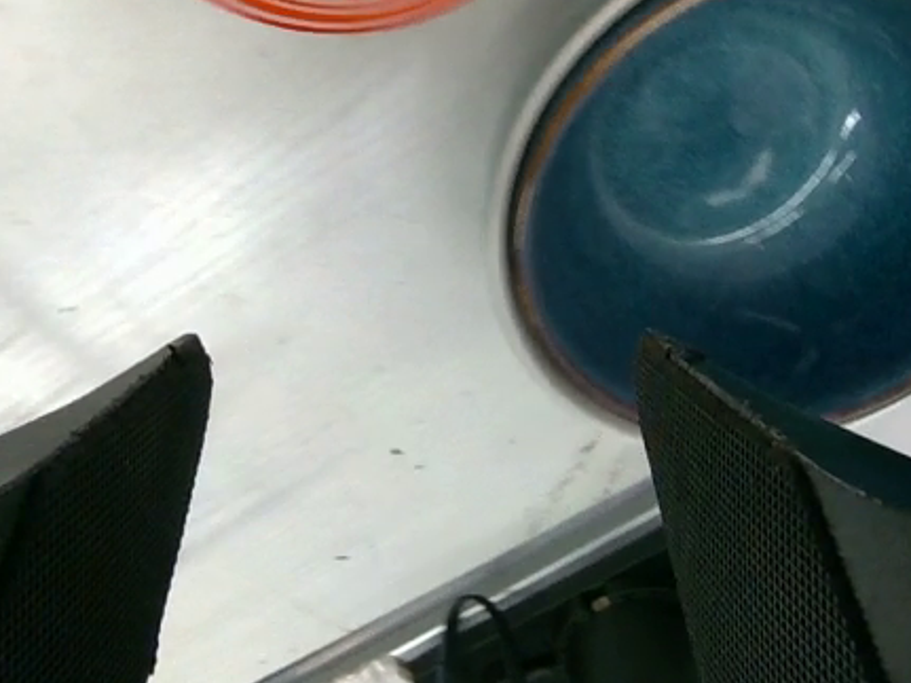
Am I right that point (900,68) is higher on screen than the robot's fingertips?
Yes.

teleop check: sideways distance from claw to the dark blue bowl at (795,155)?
Right 116 millimeters.

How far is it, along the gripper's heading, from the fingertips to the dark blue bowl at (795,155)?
104 millimeters.

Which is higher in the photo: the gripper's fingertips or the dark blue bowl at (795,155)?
The dark blue bowl at (795,155).

